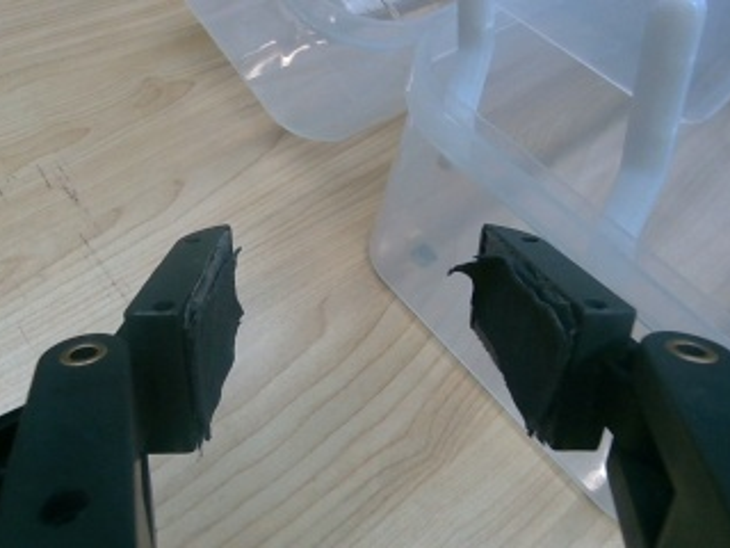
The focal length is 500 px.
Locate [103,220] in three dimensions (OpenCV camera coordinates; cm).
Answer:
(-12.4, -2.5, 22.3)

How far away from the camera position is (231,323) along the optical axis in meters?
0.10

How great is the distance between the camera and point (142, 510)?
0.05 metres

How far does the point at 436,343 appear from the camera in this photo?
223 millimetres

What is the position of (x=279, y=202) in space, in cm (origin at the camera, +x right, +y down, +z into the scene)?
(-4.4, -3.6, 24.8)

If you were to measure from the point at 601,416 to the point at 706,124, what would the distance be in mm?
348

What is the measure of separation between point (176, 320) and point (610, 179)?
0.960 ft

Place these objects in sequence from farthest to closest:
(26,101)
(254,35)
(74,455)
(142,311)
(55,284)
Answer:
(254,35)
(26,101)
(55,284)
(142,311)
(74,455)

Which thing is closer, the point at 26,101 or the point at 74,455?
the point at 74,455

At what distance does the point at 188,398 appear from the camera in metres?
0.08

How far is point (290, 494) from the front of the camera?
178 millimetres

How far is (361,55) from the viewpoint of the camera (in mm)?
319

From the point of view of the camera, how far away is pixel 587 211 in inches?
5.28

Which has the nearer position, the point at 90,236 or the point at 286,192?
the point at 90,236

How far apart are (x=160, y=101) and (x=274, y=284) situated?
0.441 feet

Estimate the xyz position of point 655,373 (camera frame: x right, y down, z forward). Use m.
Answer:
(0.039, 0.014, 0.071)

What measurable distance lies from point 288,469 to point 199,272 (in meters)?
0.12

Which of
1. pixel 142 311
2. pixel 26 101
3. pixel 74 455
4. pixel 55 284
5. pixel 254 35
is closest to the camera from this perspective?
pixel 74 455

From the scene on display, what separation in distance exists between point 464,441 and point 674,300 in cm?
10.3

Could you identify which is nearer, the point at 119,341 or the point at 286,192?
the point at 119,341

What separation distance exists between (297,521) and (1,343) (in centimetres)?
13.6

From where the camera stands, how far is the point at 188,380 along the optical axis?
3.02 inches

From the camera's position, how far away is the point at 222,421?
0.19 m
